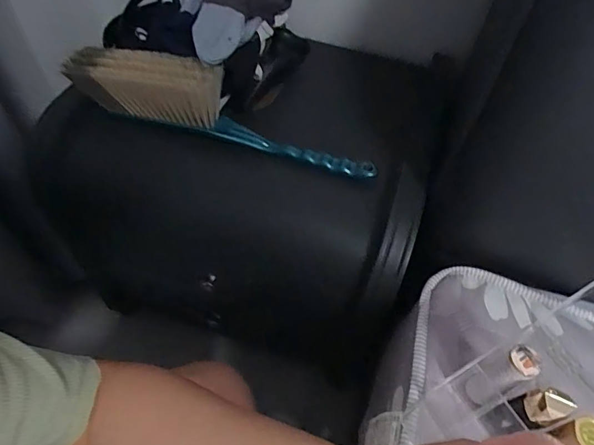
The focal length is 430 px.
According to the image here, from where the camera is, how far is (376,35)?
1040 millimetres

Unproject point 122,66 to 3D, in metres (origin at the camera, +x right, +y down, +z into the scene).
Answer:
(-0.214, -0.192, 0.522)

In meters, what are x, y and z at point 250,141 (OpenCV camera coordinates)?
(-0.059, -0.103, 0.544)

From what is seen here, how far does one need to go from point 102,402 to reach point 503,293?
0.382m

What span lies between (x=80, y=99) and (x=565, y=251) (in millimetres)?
628

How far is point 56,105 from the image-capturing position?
0.591 meters

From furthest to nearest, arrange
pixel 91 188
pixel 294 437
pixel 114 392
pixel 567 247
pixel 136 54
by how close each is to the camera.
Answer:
pixel 91 188
pixel 136 54
pixel 567 247
pixel 114 392
pixel 294 437

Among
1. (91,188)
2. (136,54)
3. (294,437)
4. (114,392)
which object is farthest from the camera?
(91,188)

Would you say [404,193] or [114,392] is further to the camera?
[404,193]

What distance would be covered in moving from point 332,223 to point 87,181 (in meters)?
0.382

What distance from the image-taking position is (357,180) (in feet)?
1.738

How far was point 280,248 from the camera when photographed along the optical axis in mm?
638

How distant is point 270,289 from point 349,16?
2.278 ft

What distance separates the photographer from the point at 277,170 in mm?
565

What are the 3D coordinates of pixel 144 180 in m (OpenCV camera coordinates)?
(-0.232, -0.064, 0.646)

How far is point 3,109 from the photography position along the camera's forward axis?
591mm

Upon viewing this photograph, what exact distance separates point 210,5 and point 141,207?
0.319 meters

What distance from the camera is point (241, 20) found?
1.761ft

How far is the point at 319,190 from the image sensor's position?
1.834 ft

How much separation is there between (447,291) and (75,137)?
1.792 feet

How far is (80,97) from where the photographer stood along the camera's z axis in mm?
574

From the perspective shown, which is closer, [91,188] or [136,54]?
[136,54]

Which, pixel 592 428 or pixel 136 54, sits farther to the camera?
pixel 136 54
